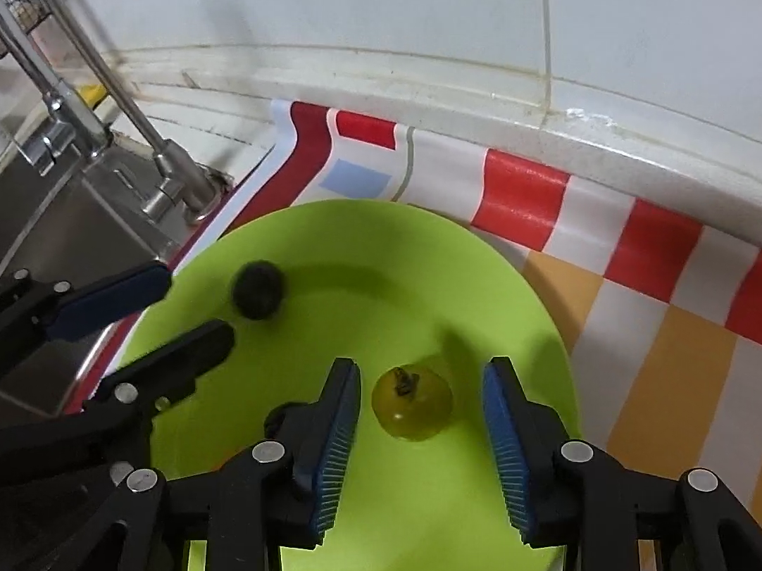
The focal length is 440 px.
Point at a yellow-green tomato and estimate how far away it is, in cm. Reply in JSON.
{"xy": [412, 401], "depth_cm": 14.7}
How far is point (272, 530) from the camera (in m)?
0.062
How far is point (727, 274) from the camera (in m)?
0.160
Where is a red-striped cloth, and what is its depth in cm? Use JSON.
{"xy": [732, 333], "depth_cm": 15.4}
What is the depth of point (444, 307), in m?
0.178
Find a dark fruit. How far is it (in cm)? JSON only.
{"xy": [258, 289], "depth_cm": 17.9}
